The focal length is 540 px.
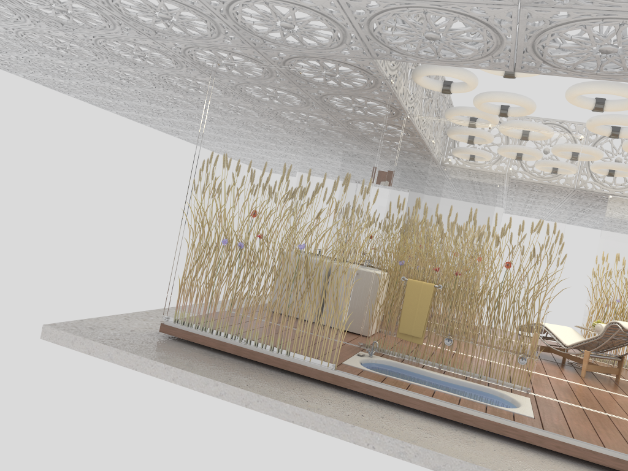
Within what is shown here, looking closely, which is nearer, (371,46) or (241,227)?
(371,46)

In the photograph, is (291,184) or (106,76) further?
(106,76)

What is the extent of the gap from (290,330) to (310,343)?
21cm

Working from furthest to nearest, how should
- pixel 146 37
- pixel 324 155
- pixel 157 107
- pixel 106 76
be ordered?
pixel 157 107 > pixel 106 76 > pixel 146 37 > pixel 324 155

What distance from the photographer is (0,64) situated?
29.3ft

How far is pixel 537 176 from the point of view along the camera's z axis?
5.46 metres

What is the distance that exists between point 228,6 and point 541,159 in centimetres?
335

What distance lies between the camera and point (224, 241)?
5.17m

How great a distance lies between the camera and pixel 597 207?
11679mm

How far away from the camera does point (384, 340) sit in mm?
5881

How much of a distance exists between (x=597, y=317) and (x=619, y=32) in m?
6.29

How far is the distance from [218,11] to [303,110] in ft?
3.59

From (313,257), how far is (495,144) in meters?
2.32

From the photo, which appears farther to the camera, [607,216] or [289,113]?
[607,216]

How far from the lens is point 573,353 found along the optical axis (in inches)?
280

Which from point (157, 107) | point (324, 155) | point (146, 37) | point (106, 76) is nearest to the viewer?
point (324, 155)

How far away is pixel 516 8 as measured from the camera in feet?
11.2

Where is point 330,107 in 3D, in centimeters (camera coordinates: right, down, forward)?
(15, -115, 489)

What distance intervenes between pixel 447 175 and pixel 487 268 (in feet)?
3.47

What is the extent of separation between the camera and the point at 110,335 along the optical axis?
16.6 ft

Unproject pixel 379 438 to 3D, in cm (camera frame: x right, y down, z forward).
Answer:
(47, 146, 393)

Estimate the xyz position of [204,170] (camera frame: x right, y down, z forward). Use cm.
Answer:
(-106, -63, 527)

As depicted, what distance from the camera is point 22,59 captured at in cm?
820
